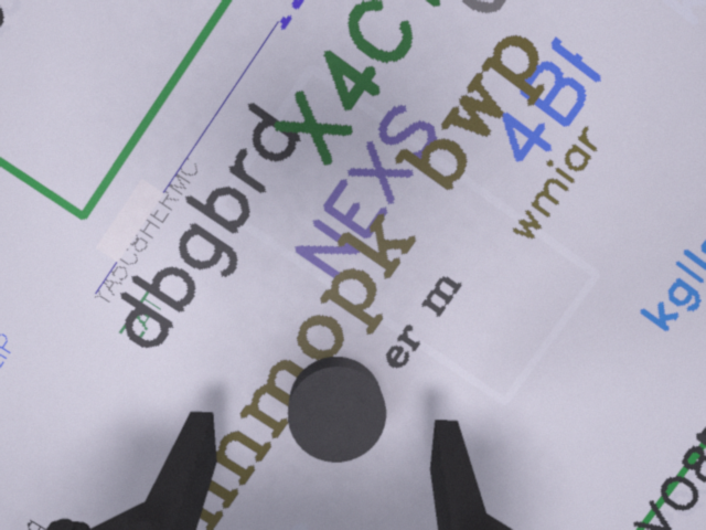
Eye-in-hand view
How far does the camera sit from the cap seen at column 337, row 410, in centimetres?
17.6 centimetres
From this vantage point, how far off is the spot at pixel column 311, row 117, in centimetres?
17.9 centimetres
Estimate the camera's range to the spot at pixel column 513, row 411. Give it in centimetres.
19.2 centimetres
the depth at the spot at pixel column 237, row 334, in centimetres?
18.4 centimetres
Find out if the spot at pixel column 651, row 74 is farther than 30 centimetres from the camera
Write 1 for yes and 0 for no.
0
